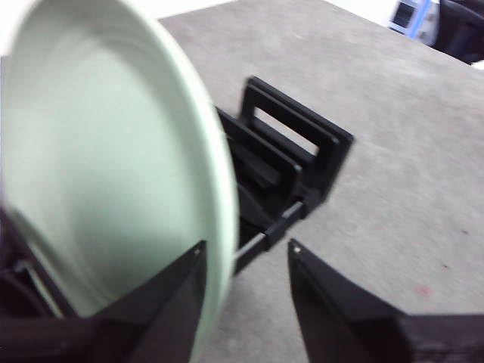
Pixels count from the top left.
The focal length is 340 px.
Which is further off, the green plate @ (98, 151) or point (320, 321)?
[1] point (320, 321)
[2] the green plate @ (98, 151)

[2] the green plate @ (98, 151)

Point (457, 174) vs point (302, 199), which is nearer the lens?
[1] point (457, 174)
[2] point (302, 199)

[2] point (302, 199)

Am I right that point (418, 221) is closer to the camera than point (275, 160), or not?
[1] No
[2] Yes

[1] No

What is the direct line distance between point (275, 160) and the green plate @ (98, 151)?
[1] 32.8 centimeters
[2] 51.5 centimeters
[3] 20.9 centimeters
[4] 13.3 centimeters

[4] 13.3 centimeters

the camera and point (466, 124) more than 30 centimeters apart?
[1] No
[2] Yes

[2] Yes

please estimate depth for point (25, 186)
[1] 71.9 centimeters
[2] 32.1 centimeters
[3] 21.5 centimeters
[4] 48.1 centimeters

[3] 21.5 centimeters

